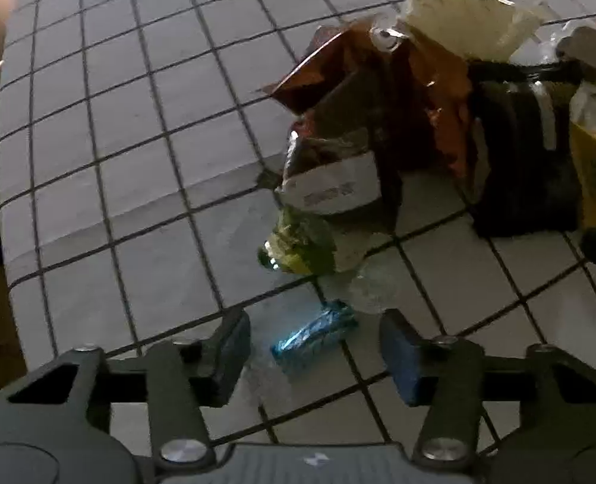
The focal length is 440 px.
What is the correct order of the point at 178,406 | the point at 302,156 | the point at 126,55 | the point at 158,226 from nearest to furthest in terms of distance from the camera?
1. the point at 178,406
2. the point at 302,156
3. the point at 158,226
4. the point at 126,55

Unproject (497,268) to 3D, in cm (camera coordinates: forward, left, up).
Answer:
(18.0, -8.6, -1.2)

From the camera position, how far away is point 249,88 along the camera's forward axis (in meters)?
0.22

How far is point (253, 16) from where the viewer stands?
24.6cm

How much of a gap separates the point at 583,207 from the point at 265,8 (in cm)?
21.4

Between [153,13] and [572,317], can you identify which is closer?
[572,317]

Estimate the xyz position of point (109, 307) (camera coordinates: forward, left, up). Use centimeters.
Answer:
(18.0, 8.2, -2.9)

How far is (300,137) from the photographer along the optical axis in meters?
0.15

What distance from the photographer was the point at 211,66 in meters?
0.23

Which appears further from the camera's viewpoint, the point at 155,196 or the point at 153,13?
the point at 153,13

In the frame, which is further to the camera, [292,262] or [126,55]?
[126,55]

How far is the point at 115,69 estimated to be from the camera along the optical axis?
0.767 ft

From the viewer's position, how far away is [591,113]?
0.621 ft

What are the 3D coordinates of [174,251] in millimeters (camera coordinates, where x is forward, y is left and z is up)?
(189, 53, -4)

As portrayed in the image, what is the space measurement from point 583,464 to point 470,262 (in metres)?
0.14

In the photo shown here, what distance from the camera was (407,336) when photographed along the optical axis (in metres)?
0.11

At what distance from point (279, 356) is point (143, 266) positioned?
7.2cm

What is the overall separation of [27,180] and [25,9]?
17.9cm

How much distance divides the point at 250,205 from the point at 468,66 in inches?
4.43

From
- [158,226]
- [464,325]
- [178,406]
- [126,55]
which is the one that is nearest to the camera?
[178,406]

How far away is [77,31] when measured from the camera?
0.25 meters

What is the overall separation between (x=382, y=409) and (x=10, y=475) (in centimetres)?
13.8

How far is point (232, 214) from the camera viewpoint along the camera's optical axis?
195 mm
